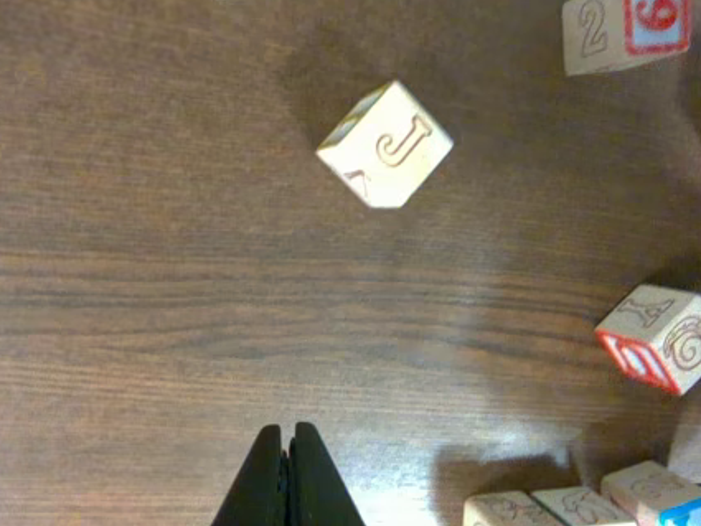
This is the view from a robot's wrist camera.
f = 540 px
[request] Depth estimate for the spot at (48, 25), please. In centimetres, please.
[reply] 16.8
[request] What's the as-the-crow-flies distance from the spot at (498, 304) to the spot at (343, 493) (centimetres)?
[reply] 17.9
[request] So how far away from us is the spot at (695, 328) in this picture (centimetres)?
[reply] 23.3
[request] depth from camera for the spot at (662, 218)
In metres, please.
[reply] 0.262
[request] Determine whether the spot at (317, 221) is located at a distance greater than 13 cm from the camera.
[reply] yes
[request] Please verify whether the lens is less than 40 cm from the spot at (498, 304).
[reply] yes
